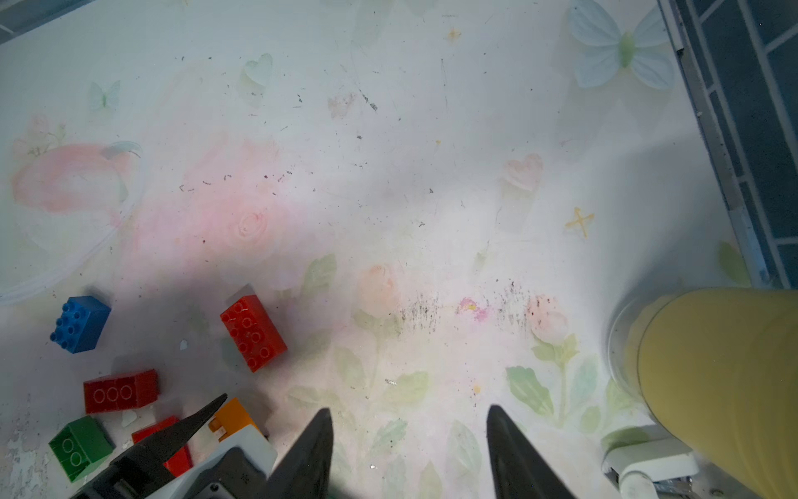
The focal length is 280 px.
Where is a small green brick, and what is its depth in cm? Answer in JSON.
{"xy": [81, 448], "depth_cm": 29.1}
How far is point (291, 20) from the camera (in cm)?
31.0
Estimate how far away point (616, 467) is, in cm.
23.8
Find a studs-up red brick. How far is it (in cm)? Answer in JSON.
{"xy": [247, 323], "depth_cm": 27.5}
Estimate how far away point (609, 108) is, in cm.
26.5
